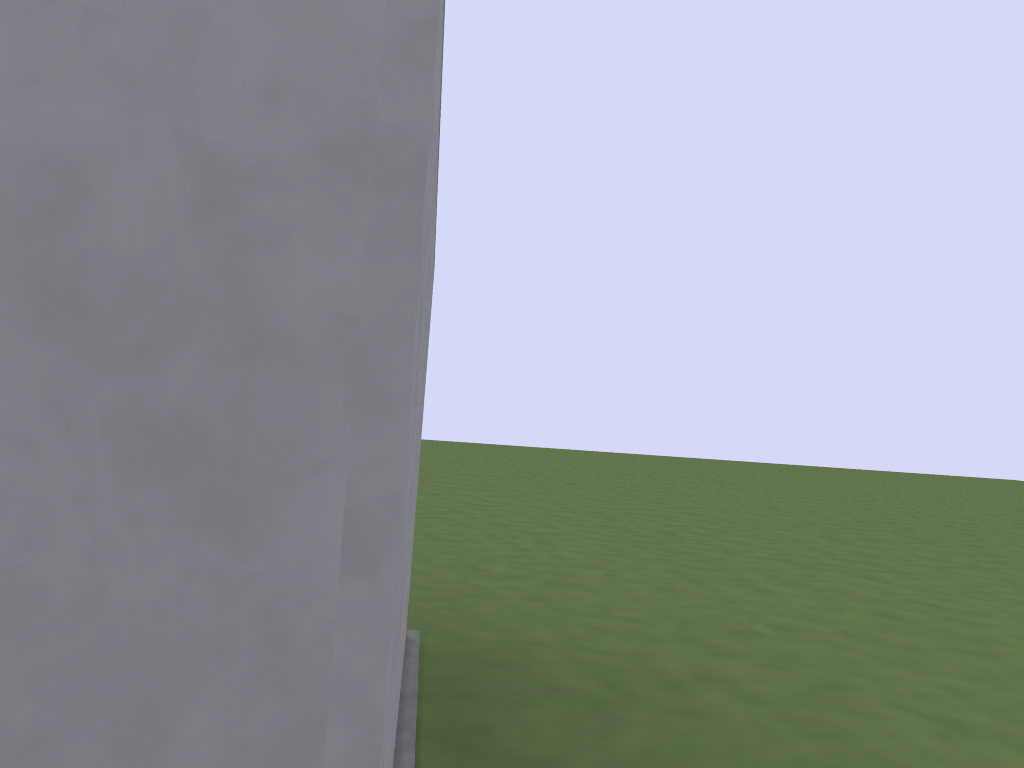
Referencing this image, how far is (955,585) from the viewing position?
358.75 inches

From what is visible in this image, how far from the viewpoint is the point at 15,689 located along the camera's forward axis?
1.293 metres

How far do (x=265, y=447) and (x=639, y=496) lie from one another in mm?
16906

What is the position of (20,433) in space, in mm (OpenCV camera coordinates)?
(-862, 87, 1309)

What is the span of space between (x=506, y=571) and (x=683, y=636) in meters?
2.479

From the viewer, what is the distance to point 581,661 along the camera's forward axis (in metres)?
5.183

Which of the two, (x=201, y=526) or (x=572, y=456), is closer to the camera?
(x=201, y=526)

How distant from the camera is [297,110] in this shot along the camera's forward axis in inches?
54.42

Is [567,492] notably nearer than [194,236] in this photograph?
No

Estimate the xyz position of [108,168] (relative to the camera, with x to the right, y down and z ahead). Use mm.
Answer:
(-725, -387, 1341)

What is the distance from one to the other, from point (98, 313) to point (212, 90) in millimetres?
455

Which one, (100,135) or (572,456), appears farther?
(572,456)

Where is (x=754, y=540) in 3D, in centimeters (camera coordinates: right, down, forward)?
(381.4, 246.1, 1173.2)

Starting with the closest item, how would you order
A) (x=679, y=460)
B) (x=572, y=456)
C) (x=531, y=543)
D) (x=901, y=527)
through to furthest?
(x=531, y=543) → (x=901, y=527) → (x=572, y=456) → (x=679, y=460)

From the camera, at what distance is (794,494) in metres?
21.835

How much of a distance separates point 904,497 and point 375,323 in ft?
86.055

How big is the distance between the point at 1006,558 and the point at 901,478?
2843.7cm

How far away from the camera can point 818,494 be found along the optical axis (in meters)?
22.527

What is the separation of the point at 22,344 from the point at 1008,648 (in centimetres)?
752.8

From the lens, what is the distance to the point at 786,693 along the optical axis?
190.44 inches

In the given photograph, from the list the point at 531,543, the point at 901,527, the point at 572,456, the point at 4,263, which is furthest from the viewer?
the point at 572,456

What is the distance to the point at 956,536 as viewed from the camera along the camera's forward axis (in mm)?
14251

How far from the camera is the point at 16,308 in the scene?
1315 mm
